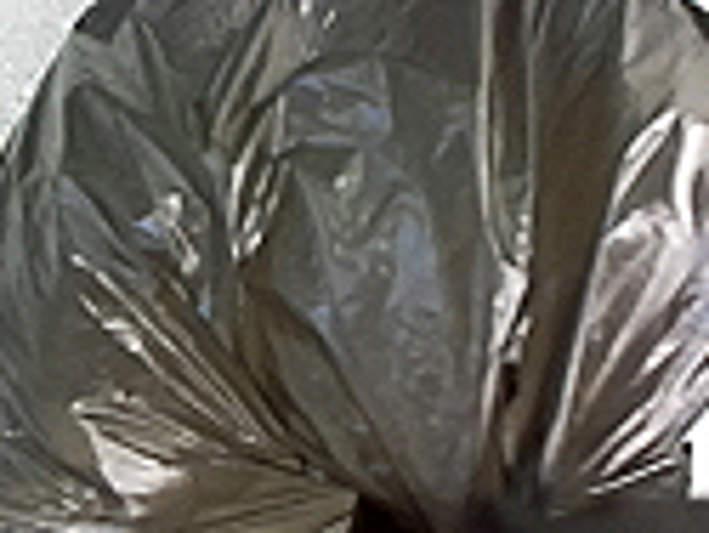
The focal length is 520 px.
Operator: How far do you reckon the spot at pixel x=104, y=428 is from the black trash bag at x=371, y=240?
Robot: That's roughly 84 mm.
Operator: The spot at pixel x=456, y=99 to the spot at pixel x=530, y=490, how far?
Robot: Roughly 97 mm.
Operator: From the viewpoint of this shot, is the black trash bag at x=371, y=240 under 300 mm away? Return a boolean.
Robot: True
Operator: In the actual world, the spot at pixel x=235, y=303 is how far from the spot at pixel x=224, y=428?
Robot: Straight line: 33 mm.
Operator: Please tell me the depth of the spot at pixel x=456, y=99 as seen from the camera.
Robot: That's 125 mm.
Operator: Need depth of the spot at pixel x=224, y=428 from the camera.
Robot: The spot at pixel x=224, y=428 sits about 132 mm away.
